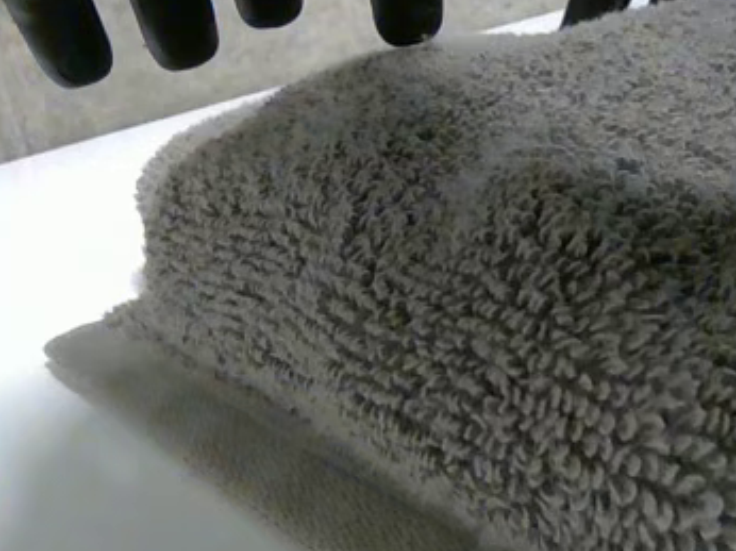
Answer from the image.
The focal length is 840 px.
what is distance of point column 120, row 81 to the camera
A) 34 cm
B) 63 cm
B)
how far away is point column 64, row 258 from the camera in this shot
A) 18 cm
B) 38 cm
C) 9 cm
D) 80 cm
B)
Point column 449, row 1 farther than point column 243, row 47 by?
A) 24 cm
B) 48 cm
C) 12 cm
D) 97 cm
C)
